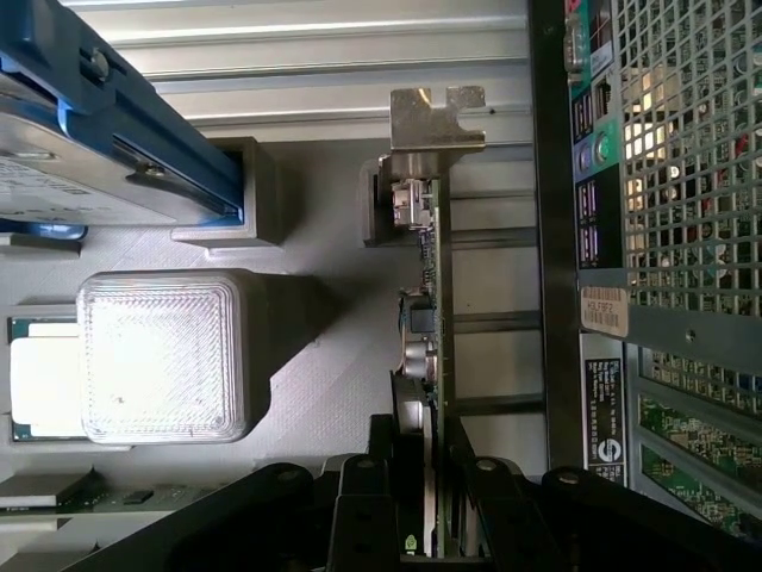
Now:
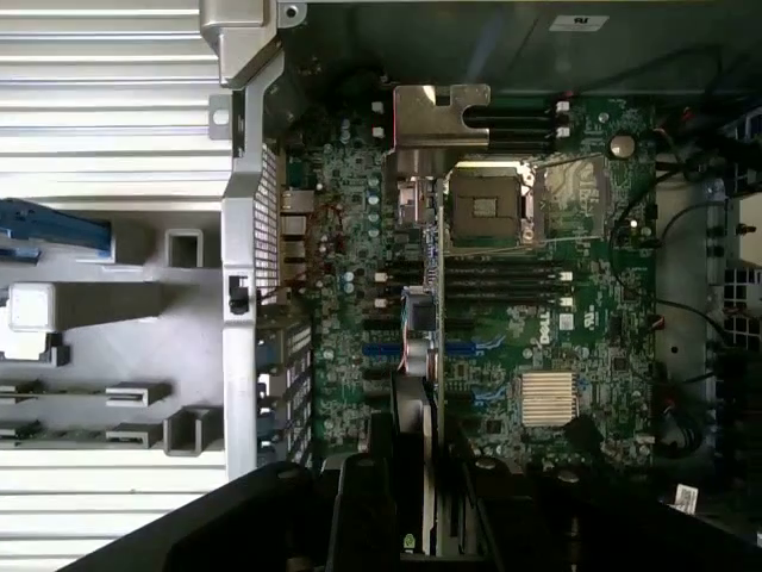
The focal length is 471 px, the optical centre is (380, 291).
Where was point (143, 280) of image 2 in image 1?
[284, 272]
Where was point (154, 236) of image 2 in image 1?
[304, 191]
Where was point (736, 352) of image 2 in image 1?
out of view
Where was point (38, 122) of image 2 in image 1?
out of view
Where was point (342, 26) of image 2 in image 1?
out of view
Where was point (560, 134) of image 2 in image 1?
out of view
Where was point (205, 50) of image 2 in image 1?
out of view
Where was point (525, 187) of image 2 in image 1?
out of view
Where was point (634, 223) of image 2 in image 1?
out of view
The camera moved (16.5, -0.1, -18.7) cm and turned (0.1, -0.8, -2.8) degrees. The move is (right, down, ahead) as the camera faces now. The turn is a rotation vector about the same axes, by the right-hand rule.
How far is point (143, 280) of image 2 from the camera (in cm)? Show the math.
In image 1: (284, 272)
Lens distortion: small
With the camera's turn undone = (284, 272) rotated by (-0.1, 0.8, 2.8) degrees = (292, 268)
Parallax in x = 292 - 143 = 149 px
Pixels from centre = 292 - 380 = -88 px
Depth = (focal length × move right - pixels from centre × move ahead) / parallax = (471 × 16.5 - (-88) × (-18.7)) / 149 = (7771.5 - 1645.6) / 149 = 6125.9 / 149 = 41.1 cm
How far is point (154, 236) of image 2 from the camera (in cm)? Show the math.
In image 1: (304, 191)
Lens distortion: small
With the camera's turn undone = (304, 191) rotated by (-0.1, 0.8, 2.8) degrees = (316, 189)
Parallax in x = 316 - 154 = 162 px
Pixels from centre = 316 - 380 = -64 px
Depth = (focal length × move right - pixels from centre × move ahead) / parallax = (471 × 16.5 - (-64) × (-18.7)) / 162 = (7771.5 - 1196.8) / 162 = 6574.7 / 162 = 40.6 cm
